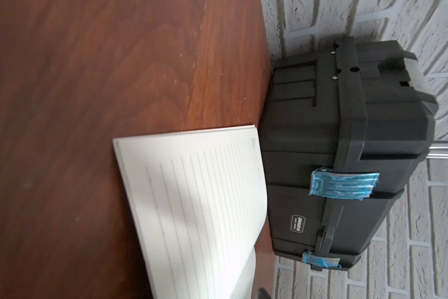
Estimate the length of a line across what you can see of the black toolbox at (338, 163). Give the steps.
Real size ~ 34.1 cm
Endpoints: (317, 255), (366, 43)
Apparent size = sqrt((366 - 317)**2 + (255 - 43)**2) = 218 px
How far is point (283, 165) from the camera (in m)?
0.279
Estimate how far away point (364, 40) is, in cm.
32.0
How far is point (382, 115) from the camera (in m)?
0.214
